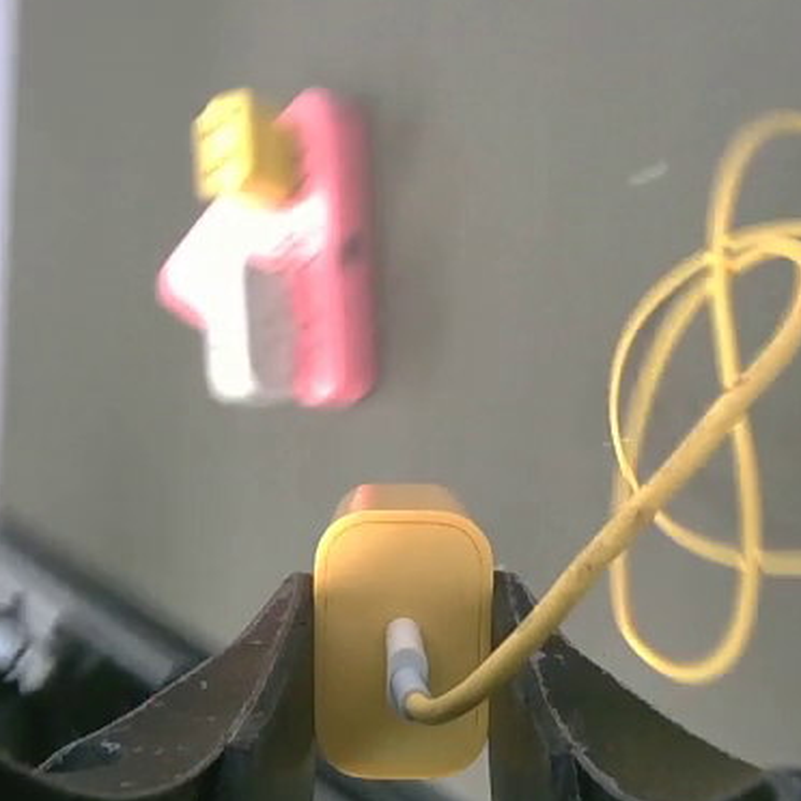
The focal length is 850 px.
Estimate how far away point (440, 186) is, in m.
0.40
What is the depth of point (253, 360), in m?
0.39
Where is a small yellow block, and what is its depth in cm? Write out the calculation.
Position in the image: (233, 145)
Edges: (244, 91), (244, 194)
Apparent span = 194 − 91 = 103 px
Actual span ≈ 4.7 cm
Depth = focal length × actual span / apparent span = 850 × 4.7 / 103 = 38.8 cm
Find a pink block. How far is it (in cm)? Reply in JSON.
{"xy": [306, 253], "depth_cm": 42.1}
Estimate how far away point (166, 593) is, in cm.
58.3
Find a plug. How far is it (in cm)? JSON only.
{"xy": [401, 662], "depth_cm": 12.0}
